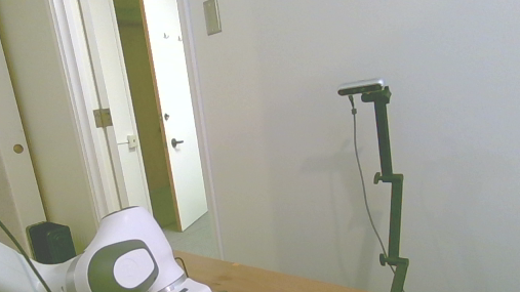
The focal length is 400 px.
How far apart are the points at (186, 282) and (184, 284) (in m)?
0.007
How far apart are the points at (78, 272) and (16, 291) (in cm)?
9.3
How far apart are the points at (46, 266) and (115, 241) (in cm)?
11.8
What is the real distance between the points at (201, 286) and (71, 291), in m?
0.178
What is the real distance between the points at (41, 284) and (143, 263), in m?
0.146
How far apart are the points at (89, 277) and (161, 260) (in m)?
0.121
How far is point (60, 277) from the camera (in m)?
0.536
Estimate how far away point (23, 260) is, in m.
0.545
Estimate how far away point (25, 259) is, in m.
0.549
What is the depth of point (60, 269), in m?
0.550
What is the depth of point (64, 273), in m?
0.534
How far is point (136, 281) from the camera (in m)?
0.524
